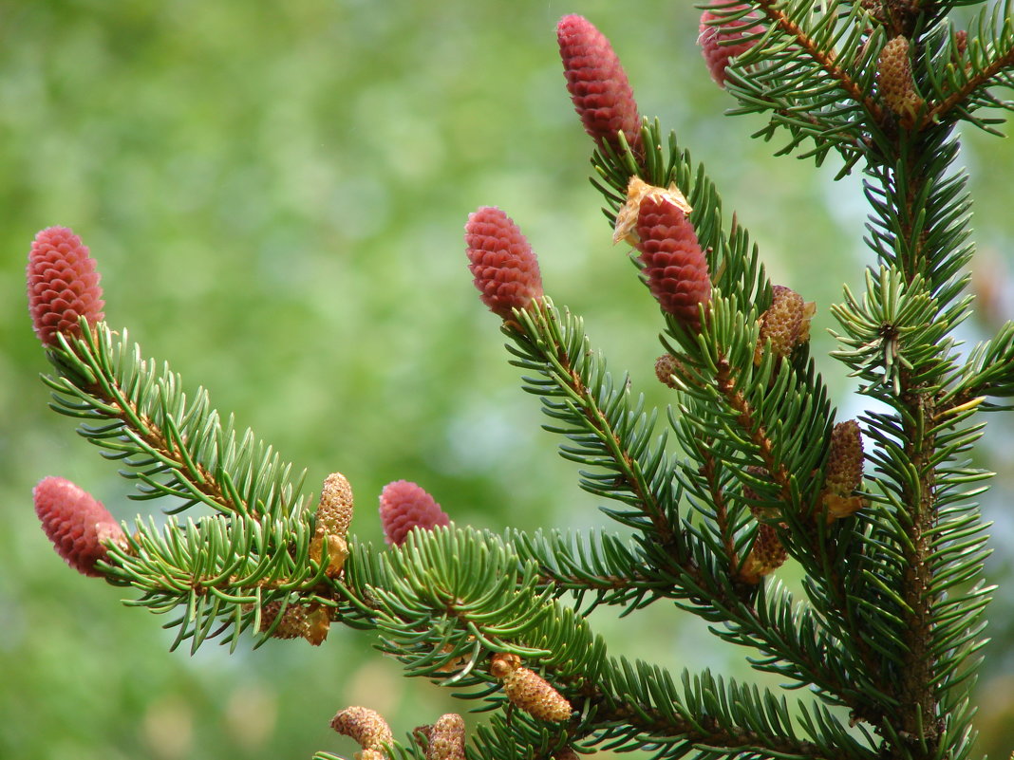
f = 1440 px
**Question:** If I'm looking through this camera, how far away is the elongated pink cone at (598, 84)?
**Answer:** approx. 34.1 centimeters

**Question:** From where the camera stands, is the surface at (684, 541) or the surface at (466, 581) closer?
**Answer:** the surface at (466, 581)

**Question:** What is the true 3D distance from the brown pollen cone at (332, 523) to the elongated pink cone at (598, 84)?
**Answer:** approx. 12.5 centimeters

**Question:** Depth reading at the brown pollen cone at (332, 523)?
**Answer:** approx. 35.9 centimeters

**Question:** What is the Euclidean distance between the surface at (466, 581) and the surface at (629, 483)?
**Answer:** approx. 6.9 centimeters

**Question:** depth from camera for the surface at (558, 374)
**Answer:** approx. 36.6 centimeters

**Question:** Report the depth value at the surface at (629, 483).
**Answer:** approx. 37.9 centimeters

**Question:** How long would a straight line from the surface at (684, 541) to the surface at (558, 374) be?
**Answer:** approx. 5.8 centimeters

